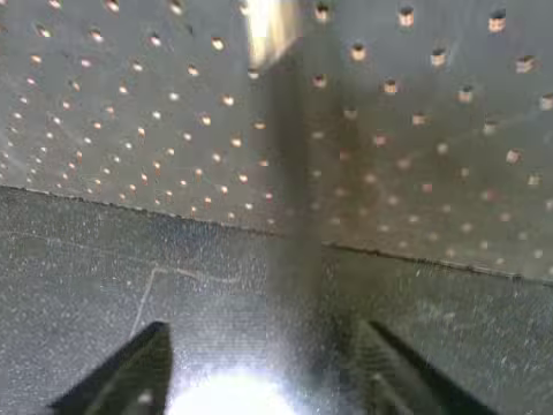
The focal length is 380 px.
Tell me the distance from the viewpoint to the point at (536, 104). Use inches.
6 in, roughly.
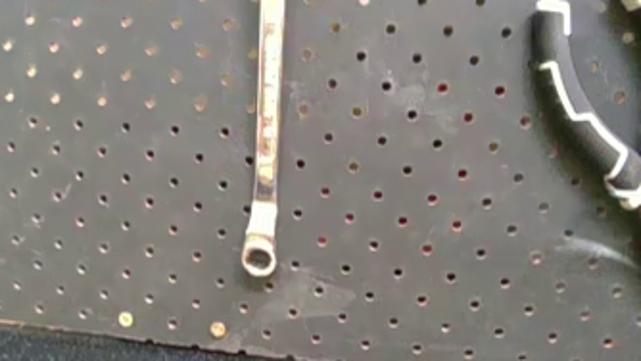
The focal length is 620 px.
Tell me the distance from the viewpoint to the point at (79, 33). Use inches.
12 in, roughly.
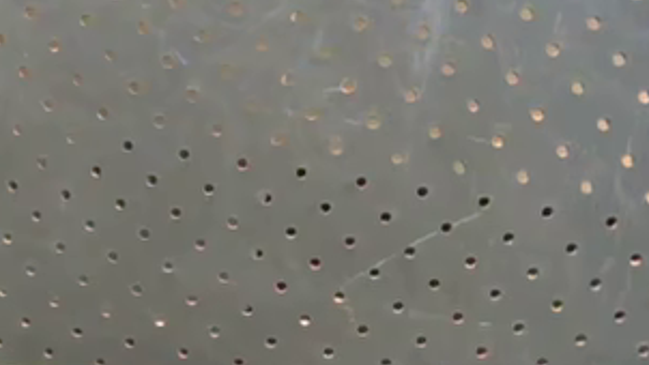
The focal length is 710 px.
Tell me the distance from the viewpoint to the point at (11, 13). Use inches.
12 in, roughly.
